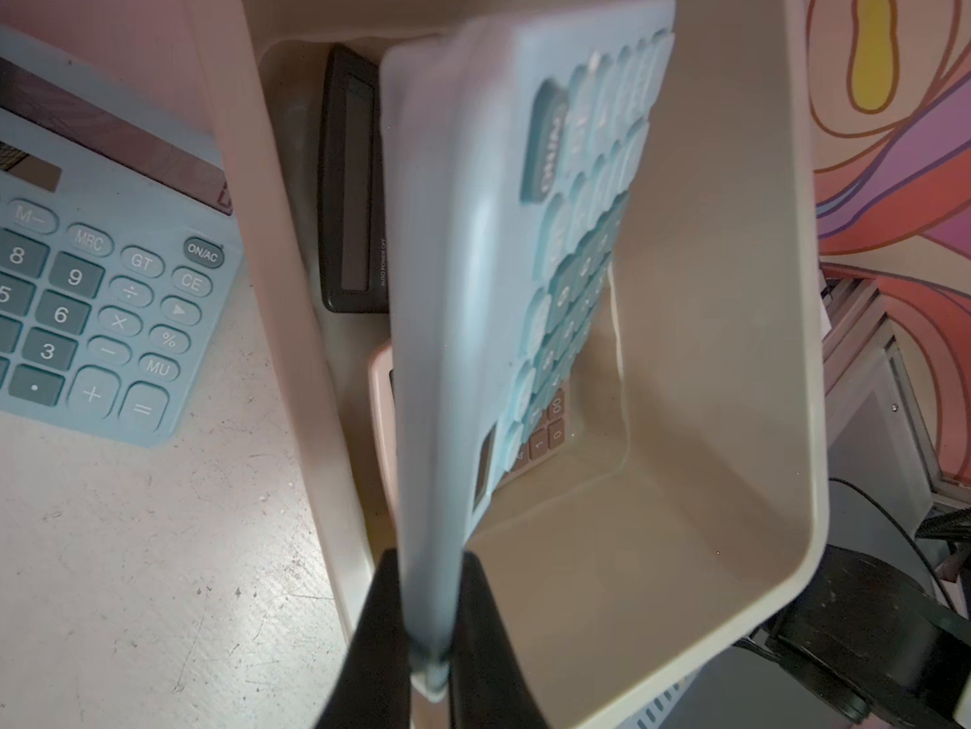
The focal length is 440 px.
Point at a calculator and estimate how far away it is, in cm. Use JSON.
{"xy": [69, 254], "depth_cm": 19.2}
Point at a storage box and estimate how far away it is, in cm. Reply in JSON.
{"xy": [643, 549], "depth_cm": 22.6}
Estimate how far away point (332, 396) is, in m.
0.129
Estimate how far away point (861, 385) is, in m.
0.452
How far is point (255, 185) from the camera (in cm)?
11.3
